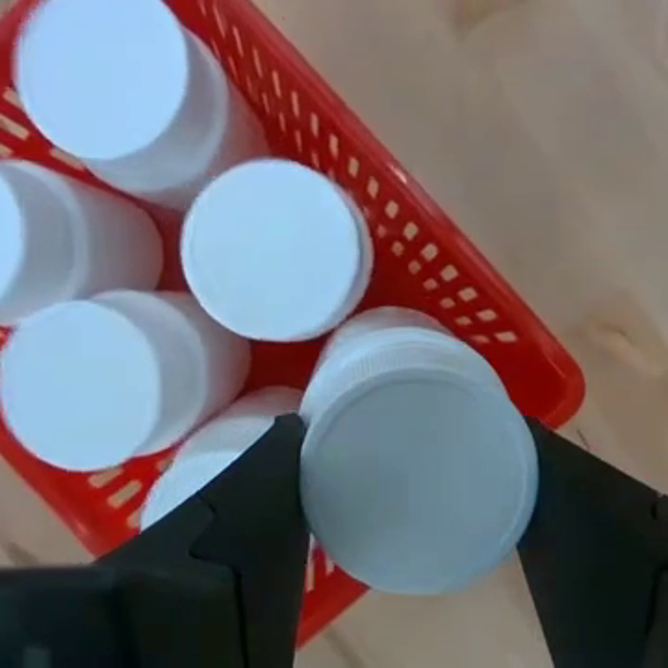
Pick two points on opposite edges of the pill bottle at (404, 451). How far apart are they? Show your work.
Actual span ≈ 3.5 cm
Edge pixels: (302, 454), (536, 448)
Apparent span = √((536 - 302)² + (454 - 448)²) = 234 px
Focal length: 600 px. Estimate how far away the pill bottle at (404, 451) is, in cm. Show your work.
Distance from the camera = focal length × actual span / apparent span = 600 × 3.5 / 234 = 9.0 cm
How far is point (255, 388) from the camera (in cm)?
18.8
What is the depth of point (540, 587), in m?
0.089
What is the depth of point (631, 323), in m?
0.186
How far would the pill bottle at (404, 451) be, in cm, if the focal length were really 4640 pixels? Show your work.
Distance from the camera = focal length × actual span / apparent span = 4640 × 3.5 / 234 = 69.4 cm
